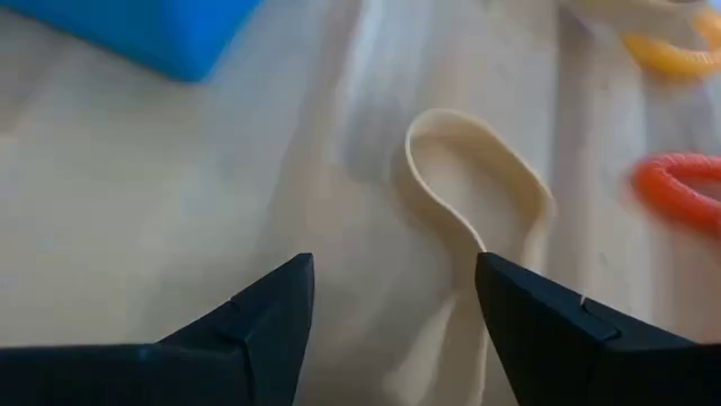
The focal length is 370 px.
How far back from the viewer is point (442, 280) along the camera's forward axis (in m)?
0.127

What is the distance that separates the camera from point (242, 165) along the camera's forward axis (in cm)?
12.8

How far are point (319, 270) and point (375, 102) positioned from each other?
70 millimetres

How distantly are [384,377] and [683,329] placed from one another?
11.8 cm

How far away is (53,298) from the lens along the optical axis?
0.105 metres

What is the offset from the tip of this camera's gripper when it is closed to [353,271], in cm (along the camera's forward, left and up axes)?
(1.4, 1.6, -0.5)

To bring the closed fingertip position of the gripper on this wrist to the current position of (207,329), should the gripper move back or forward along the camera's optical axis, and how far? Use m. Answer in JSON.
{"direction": "back", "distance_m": 0.048}

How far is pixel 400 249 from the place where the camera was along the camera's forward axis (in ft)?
0.421

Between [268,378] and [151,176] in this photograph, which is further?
[151,176]

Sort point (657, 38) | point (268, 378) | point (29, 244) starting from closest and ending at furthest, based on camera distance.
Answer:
point (268, 378), point (29, 244), point (657, 38)

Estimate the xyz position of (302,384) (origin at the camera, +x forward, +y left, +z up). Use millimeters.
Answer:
(110, 20, -55)

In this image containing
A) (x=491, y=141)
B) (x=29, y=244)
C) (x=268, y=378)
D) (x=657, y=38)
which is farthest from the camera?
(x=657, y=38)

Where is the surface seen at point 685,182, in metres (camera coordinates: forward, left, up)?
(0.152, -0.134, 0.008)

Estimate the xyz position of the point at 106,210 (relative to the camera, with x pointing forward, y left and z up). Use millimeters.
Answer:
(115, 84, -3)

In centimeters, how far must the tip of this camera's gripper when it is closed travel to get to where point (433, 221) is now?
2.8

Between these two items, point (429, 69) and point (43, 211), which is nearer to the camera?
point (43, 211)

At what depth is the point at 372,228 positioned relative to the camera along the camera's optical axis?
12.9cm

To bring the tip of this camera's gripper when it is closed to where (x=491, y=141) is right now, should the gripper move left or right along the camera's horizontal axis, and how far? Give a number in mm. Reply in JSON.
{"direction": "right", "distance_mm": 37}

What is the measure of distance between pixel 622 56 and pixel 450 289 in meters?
0.152

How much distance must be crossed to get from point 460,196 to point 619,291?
0.233 feet

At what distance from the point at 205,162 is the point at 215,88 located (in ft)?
0.100

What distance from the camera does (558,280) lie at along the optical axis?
13.5cm

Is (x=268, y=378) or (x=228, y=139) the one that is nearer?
(x=268, y=378)

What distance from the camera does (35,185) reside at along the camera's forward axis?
114mm

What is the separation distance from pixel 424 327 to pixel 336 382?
0.033 m

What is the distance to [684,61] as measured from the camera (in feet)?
0.574

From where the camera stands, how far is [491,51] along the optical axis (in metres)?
0.167
